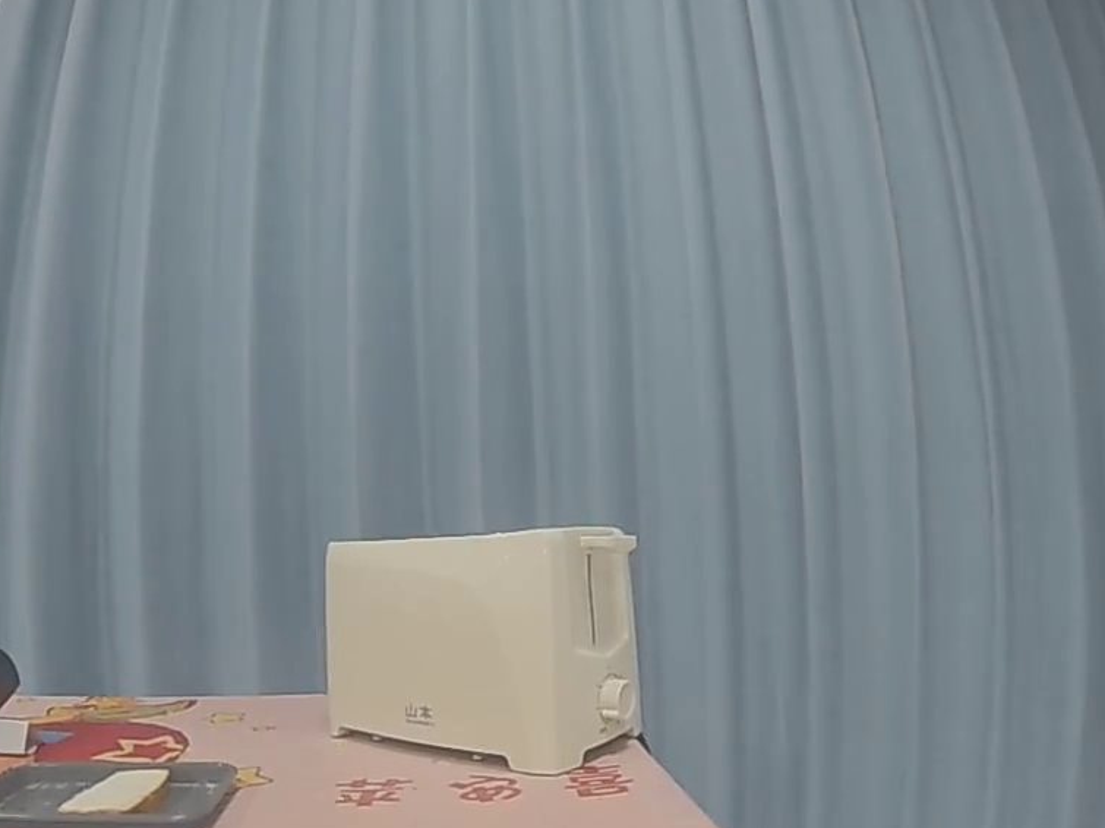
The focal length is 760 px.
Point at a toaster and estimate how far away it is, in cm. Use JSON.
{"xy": [496, 645], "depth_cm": 50.0}
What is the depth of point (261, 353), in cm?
126.9
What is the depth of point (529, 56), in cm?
133.4
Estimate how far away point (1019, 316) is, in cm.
137.0
